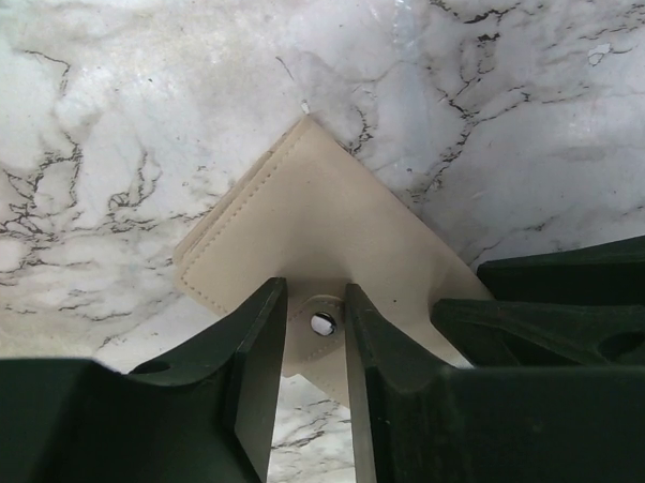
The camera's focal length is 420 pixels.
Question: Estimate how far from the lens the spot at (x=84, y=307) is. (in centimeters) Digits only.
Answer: 17.5

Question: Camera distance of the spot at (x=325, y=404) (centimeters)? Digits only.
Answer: 19.6

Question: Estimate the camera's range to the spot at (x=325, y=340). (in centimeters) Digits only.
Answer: 15.5

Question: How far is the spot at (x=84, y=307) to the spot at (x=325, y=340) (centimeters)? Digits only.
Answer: 10.3

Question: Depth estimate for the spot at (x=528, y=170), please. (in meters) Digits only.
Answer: 0.152

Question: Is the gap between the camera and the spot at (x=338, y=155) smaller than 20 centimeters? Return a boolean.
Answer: True

